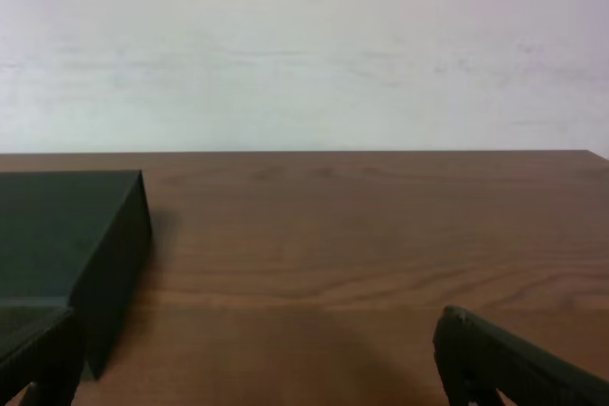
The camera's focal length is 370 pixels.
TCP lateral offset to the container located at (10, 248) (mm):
182 to the left
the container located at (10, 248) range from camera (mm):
268
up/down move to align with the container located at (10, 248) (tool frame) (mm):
72 down
